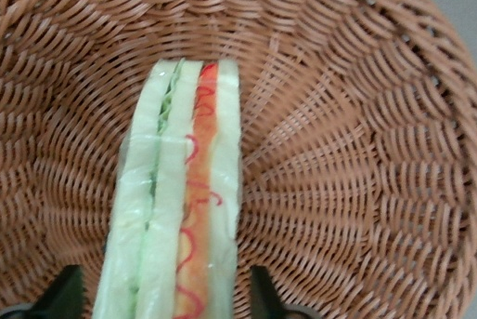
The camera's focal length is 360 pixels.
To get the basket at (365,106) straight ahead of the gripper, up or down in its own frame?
Up
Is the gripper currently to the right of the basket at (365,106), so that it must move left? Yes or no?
No
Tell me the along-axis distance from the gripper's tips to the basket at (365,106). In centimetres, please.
5.4 centimetres
